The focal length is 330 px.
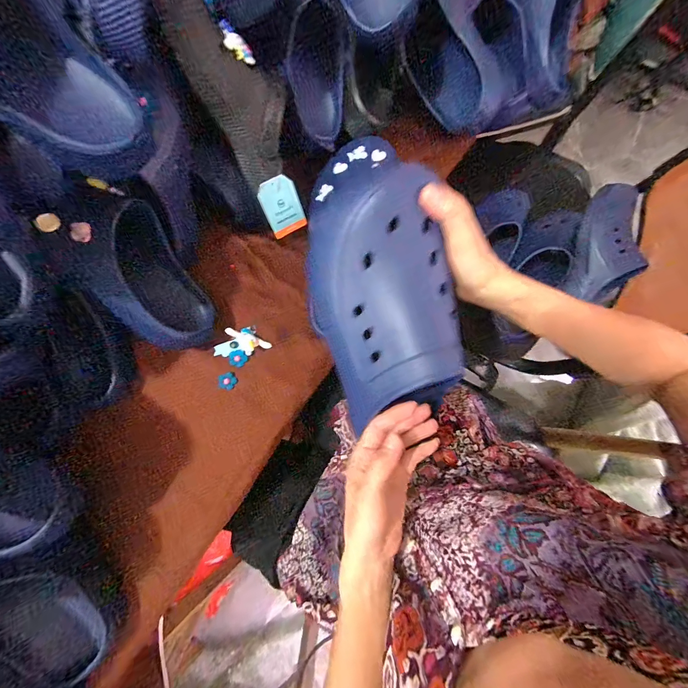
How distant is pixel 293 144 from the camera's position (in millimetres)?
439

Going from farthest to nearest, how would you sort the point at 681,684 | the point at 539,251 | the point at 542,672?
the point at 539,251 → the point at 542,672 → the point at 681,684

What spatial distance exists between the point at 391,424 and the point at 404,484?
0.067 m

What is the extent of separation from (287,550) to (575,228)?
0.740m

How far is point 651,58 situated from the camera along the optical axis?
126.6 centimetres

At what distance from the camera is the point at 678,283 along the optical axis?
1.044 metres

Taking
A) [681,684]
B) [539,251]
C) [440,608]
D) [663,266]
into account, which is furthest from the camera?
[663,266]

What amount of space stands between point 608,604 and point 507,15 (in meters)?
0.721

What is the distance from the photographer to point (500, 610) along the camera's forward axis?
21.9cm

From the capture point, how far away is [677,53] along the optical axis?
1214 millimetres

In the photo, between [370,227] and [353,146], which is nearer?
[370,227]

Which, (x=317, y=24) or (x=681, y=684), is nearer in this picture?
(x=681, y=684)

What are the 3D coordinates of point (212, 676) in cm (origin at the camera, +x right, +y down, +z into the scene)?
(-38.7, 97.7, 95.5)

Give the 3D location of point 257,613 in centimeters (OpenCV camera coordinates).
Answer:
(-28.4, 88.4, 106.7)

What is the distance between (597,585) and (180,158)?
22.25 inches

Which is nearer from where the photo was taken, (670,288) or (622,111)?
(670,288)

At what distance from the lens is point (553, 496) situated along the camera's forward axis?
293 mm

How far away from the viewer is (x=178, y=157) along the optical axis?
409 millimetres

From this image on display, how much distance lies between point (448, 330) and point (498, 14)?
544 mm

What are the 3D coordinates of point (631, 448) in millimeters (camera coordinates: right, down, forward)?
(363, 132, 411)

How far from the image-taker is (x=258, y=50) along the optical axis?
377mm

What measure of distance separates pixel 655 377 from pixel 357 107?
1.647 ft

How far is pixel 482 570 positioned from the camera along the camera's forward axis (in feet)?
0.831
